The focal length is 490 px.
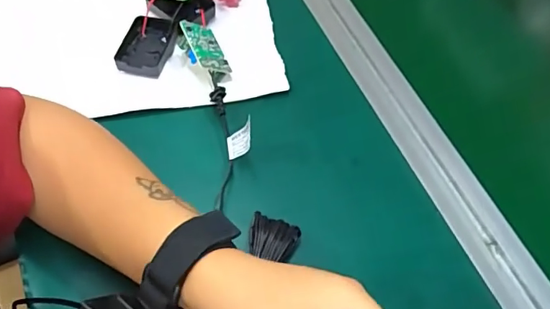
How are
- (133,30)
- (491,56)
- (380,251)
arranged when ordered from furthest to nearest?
(491,56) > (133,30) > (380,251)

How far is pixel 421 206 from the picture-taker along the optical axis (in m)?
0.376

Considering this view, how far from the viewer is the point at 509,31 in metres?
1.065

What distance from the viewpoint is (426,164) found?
1.308 ft

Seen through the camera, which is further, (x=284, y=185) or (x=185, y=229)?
(x=284, y=185)

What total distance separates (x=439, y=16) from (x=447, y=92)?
0.166m

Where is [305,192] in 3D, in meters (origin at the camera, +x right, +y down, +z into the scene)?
(0.022, 0.029, 0.383)

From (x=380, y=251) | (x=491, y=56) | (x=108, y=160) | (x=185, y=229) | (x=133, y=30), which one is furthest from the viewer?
(x=491, y=56)

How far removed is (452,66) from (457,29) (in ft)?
0.257

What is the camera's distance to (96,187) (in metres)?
0.275

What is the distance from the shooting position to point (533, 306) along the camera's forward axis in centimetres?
34.9

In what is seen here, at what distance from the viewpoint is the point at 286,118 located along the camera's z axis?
1.352ft

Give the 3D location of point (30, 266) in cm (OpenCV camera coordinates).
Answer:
(-17.3, 7.9, 32.2)

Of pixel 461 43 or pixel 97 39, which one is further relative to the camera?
pixel 461 43

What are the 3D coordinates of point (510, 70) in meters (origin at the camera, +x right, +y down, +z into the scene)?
(0.462, -0.162, 1.097)

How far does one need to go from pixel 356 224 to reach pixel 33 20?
1.458 ft

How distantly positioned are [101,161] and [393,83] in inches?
10.46

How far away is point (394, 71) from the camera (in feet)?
1.501

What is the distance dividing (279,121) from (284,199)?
2.70 inches

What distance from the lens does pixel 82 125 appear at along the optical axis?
309mm

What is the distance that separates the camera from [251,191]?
14.67 inches

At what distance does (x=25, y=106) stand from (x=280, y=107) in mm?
199

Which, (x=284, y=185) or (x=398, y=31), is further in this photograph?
(x=398, y=31)
